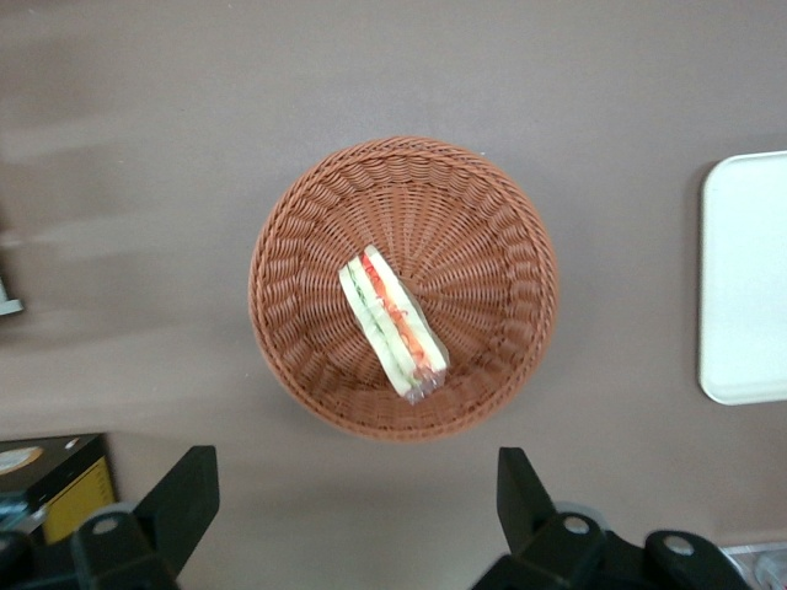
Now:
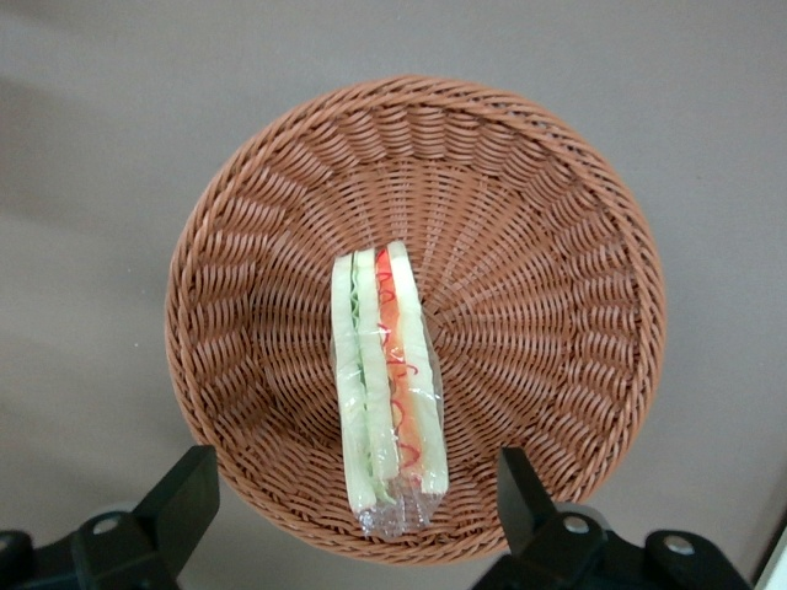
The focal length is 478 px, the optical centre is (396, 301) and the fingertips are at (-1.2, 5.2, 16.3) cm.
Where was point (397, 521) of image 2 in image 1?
[425, 390]
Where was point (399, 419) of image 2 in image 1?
[406, 341]
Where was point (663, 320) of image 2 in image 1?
[554, 267]
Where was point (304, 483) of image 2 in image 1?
[380, 411]
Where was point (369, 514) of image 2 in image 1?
[410, 393]
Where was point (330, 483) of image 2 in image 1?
[395, 405]
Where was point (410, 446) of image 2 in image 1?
[417, 351]
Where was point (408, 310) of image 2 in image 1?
[389, 281]
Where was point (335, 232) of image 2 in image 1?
[331, 256]
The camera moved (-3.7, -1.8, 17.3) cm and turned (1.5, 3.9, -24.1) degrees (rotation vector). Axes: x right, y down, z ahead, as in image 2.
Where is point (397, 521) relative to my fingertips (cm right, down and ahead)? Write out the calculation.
Match in image 1: (425, 390)
Lens distortion: small
With the camera's turn undone = (425, 390) rotated by (-1.5, -3.9, 24.1) degrees = (352, 400)
Disparity in y = 400 - 521 = -121 px
Pixels from centre = 400 - 301 = 99 px
Depth = (focal length * move down - pixels from centre * move ahead) / disparity = (478 * (-1.8) - 99 * 17.3) / (-121) = (-860.4 - 1712.7) / (-121) = -2573.1 / (-121) = 21.3 cm
Right of the camera = (x - centre x) * depth / focal length = (397 - 396) * 21.3 / 478 = 0.0 cm
Down from the camera = (y - centre y) * depth / focal length = (521 - 301) * 21.3 / 478 = 9.8 cm
Offset = (right, down, depth) - fingertips = (0.0, 9.8, 21.3) - (-1.2, 5.2, 16.3) = (1.2, 4.6, 5.0) cm
Would closing now pinch that exact spot? no
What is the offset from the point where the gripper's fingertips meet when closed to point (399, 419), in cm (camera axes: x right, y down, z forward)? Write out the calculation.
Match in image 1: (406, 341)
Lens distortion: small
With the camera's turn undone = (406, 341) rotated by (-1.5, -3.9, 24.1) degrees = (354, 347)
Disparity in y = 347 - 419 = -72 px
Pixels from centre = 347 - 301 = 46 px
Depth = (focal length * move down - pixels from centre * move ahead) / disparity = (478 * (-1.8) - 46 * 17.3) / (-72) = (-860.4 - 795.8) / (-72) = -1656.2 / (-72) = 23.0 cm
Right of the camera = (x - centre x) * depth / focal length = (399 - 396) * 23.0 / 478 = 0.1 cm
Down from the camera = (y - centre y) * depth / focal length = (419 - 301) * 23.0 / 478 = 5.7 cm
Offset = (right, down, depth) - fingertips = (0.1, 5.7, 23.0) - (-1.2, 5.2, 16.3) = (1.3, 0.5, 6.7) cm
Would closing now pinch that exact spot? no
